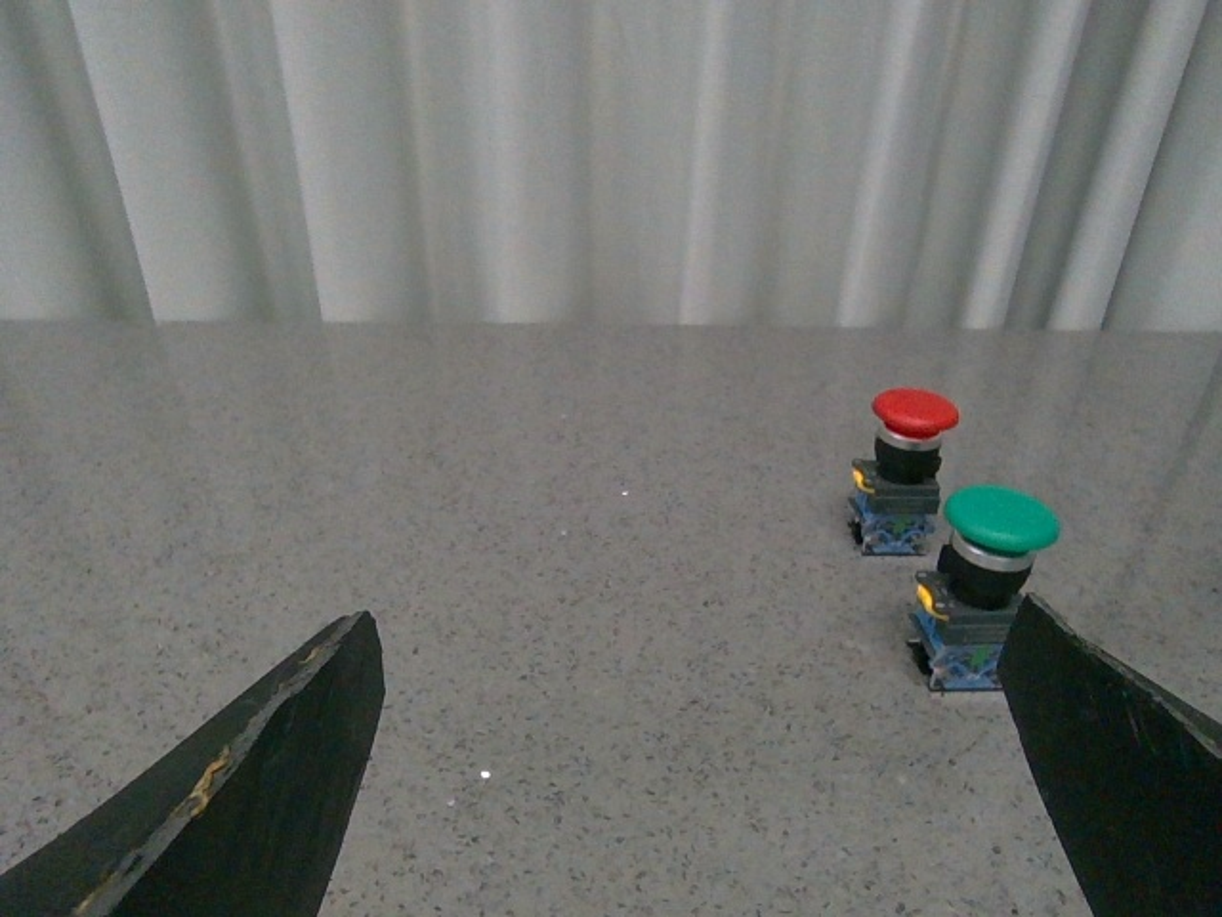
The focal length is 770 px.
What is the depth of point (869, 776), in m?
0.26
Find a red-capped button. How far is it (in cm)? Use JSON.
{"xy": [913, 411], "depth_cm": 34.4}
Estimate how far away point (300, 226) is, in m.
0.65
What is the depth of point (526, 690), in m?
0.30
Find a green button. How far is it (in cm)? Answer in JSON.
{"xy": [1003, 520], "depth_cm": 26.9}
